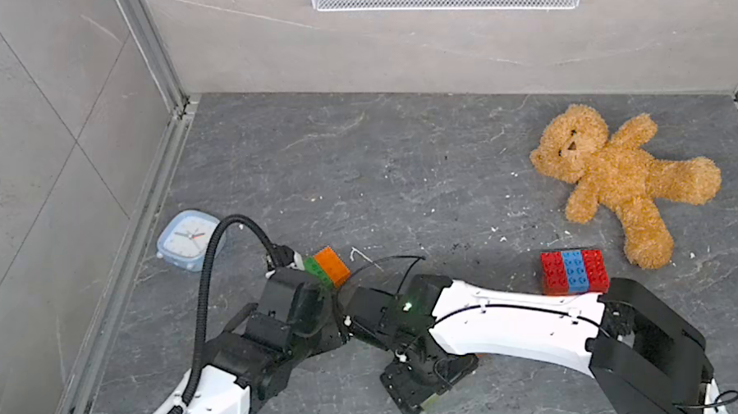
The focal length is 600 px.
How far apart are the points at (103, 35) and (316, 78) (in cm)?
38.7
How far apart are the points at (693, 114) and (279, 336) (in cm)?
93.0
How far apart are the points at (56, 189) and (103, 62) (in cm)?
27.1
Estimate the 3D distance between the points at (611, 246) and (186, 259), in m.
0.702
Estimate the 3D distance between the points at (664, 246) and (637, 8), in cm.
44.3
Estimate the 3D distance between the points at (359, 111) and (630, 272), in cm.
59.7
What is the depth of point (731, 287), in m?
0.967
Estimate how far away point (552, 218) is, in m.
1.045
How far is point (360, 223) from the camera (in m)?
1.044
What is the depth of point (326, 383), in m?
0.865
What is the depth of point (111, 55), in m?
1.053
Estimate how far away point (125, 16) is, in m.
1.070
